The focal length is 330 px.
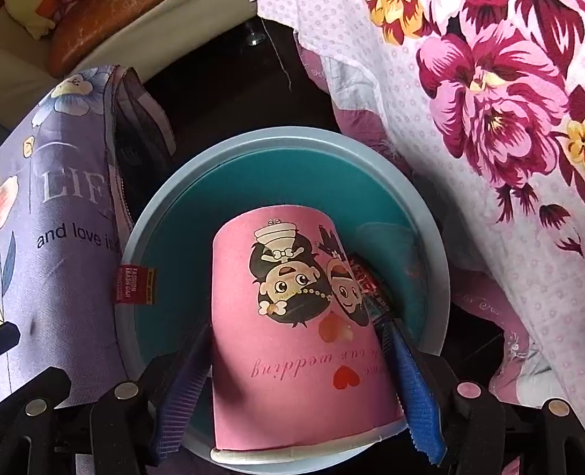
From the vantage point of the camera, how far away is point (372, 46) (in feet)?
0.84

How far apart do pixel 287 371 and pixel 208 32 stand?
102.0cm

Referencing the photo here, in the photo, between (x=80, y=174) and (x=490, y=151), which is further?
(x=80, y=174)

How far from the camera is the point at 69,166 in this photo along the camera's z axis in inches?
9.71

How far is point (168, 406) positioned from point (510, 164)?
0.685ft

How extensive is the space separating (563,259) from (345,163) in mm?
159

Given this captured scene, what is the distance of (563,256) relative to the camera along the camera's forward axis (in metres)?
0.15

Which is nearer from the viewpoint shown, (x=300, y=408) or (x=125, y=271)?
(x=300, y=408)

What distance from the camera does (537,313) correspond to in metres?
0.17

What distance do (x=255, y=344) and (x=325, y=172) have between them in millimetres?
175

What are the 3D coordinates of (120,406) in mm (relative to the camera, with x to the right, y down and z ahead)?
(-43, 42, 66)

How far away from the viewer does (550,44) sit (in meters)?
0.10

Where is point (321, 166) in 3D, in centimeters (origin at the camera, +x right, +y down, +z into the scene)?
(2.2, -5.3, 24.0)

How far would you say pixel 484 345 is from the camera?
0.44 m

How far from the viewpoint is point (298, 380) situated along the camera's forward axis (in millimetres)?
84

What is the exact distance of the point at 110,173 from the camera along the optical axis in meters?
0.30

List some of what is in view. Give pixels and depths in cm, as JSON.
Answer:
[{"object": "pink paper cup", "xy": [293, 274], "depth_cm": 10.4}, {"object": "bin", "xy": [282, 137], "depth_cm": 23.1}]
